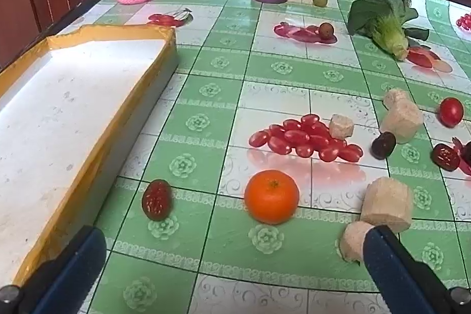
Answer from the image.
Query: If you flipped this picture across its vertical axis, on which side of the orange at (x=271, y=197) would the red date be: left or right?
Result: Right.
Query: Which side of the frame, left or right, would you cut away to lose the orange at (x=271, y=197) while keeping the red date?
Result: Right.
